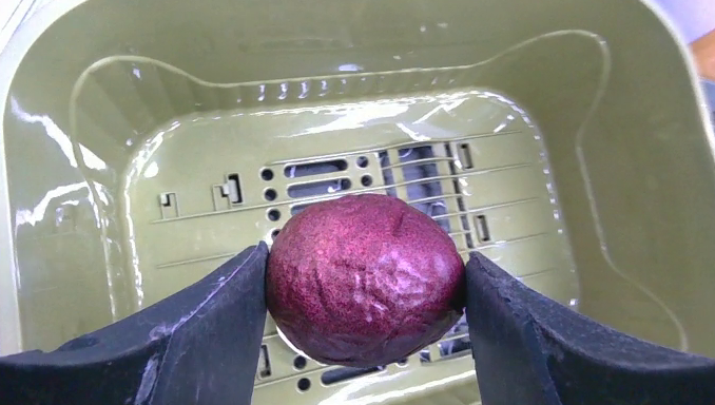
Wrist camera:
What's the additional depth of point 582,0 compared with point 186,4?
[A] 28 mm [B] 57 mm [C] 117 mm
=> B
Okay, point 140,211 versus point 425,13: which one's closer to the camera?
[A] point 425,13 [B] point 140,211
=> A
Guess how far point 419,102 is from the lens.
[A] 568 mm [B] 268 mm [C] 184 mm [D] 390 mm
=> D
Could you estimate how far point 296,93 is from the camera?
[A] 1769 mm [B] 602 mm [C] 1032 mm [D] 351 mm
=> D
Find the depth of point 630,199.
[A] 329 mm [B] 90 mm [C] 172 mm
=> A
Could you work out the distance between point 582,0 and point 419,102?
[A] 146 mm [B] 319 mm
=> A
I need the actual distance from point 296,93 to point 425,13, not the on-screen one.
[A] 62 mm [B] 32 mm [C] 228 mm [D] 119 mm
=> D
